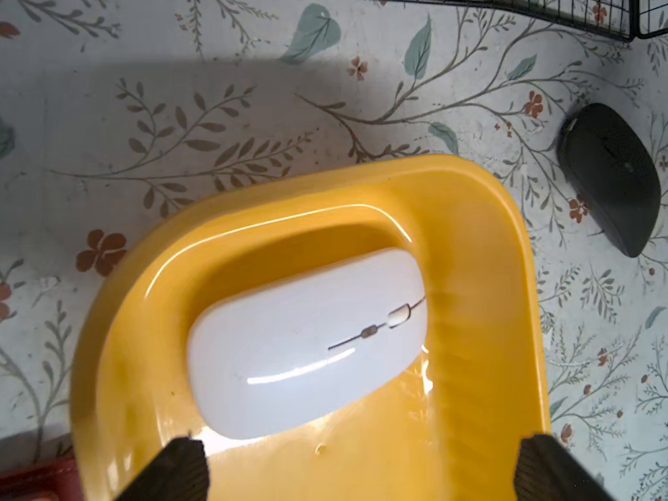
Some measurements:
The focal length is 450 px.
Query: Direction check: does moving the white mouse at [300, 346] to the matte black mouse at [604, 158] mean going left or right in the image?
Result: Right.
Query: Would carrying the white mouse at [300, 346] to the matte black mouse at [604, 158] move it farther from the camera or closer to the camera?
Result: Farther.
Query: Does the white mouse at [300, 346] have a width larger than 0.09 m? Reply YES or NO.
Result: NO.
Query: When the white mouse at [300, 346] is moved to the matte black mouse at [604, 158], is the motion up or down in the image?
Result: Up.
